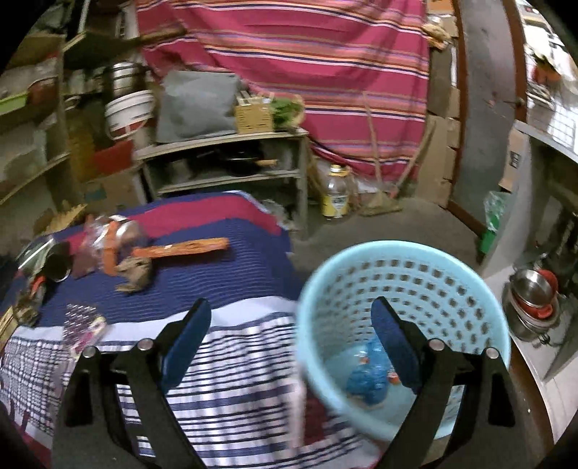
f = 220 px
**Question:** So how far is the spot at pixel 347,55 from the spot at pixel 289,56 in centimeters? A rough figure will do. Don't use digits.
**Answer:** Thirty-six centimetres.

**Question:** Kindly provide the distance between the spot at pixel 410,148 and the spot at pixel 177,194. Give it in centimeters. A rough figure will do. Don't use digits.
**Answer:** One hundred fifty-four centimetres.

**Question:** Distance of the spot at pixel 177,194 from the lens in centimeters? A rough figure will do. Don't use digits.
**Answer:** One hundred three centimetres.

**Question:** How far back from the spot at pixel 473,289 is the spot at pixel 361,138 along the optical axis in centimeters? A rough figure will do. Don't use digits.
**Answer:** One hundred seven centimetres.

